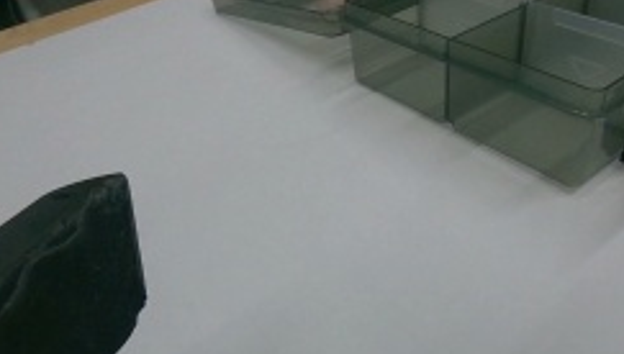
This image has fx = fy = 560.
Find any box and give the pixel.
(584, 42)
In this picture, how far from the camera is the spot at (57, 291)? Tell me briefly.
Approximately 7.6 cm.
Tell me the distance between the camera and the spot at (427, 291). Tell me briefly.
Depth: 17.3 cm.
